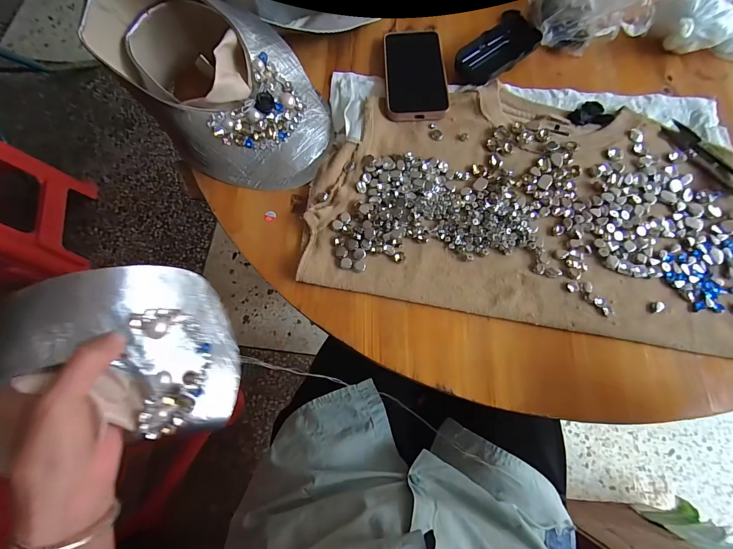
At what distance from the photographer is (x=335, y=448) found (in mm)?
375

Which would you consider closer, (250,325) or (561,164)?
(561,164)

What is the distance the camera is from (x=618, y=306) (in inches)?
12.72

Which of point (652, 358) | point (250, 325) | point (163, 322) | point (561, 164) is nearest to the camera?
point (163, 322)

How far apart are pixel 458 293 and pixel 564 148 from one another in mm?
204

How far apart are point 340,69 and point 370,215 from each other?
218 mm

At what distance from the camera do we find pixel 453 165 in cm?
37.3

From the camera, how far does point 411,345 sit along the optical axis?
32.3 cm

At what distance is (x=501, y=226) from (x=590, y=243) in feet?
0.293

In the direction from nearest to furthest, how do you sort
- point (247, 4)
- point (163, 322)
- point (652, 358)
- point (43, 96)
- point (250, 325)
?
point (163, 322), point (652, 358), point (247, 4), point (250, 325), point (43, 96)

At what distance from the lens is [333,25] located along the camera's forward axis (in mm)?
446

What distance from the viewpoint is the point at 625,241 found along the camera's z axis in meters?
0.341

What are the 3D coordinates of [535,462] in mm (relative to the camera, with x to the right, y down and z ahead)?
(189, 211, 375)

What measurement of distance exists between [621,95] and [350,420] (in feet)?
1.662

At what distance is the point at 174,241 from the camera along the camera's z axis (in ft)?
3.735

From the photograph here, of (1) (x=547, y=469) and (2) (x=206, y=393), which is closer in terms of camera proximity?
(2) (x=206, y=393)

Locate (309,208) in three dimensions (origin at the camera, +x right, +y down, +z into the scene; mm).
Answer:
(-61, -70, 358)

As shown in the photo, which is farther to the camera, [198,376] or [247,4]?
[247,4]

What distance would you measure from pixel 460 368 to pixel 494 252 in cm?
12.1

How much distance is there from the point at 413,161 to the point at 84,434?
364 millimetres

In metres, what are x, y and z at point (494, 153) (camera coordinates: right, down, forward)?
(0.142, -0.133, 0.371)

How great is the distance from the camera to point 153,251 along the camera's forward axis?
1128mm

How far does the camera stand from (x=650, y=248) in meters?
0.338
